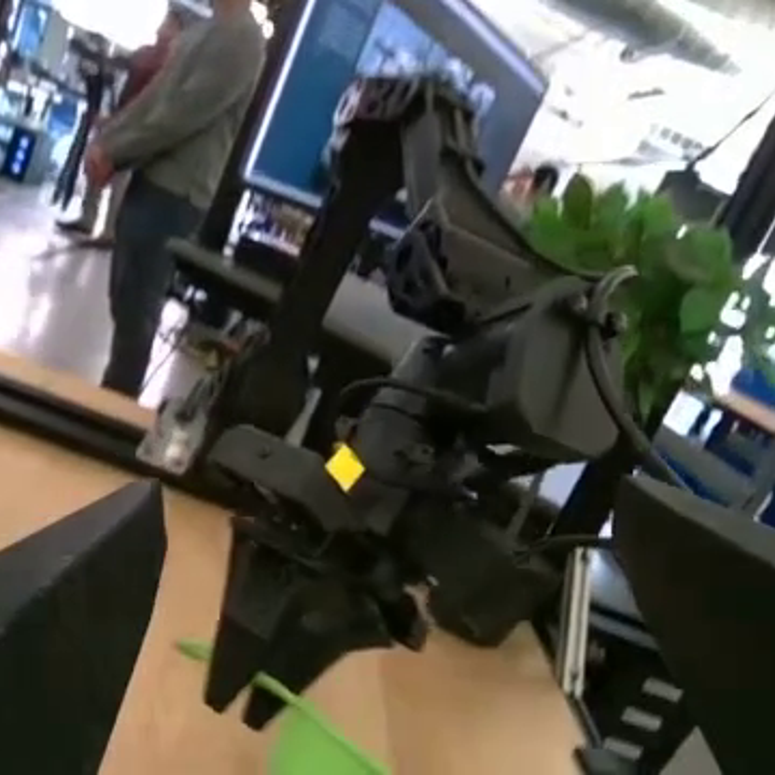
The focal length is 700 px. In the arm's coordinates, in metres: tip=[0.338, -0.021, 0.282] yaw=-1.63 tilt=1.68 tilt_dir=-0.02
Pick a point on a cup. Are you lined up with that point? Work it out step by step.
Cup: at (313, 730)
Spot straight below the gripper: below the picture
Gap right in the picture ≈ 0.084 m
Gap up in the picture ≈ 0.301 m
Picture right, in the arm's axes = (cos(yaw), sin(yaw)) = (cos(-1.63), sin(-1.63)) = (-0.059, -0.998)
Picture up, in the arm's axes = (-sin(yaw), cos(yaw)) = (0.998, -0.059)
Move = gap right × picture right + gap up × picture up = 0.084 × (-0.059, -0.998) + 0.301 × (0.998, -0.059) = (0.295, -0.102) m
Target = tip + move = (0.338, -0.021) + (0.295, -0.102) = (0.633, -0.123) m
Distance to move = √(0.295² + (-0.102)²) = 0.312 m
Lined up (within 0.02 m)? 0.312 ≥ 0.02, so no
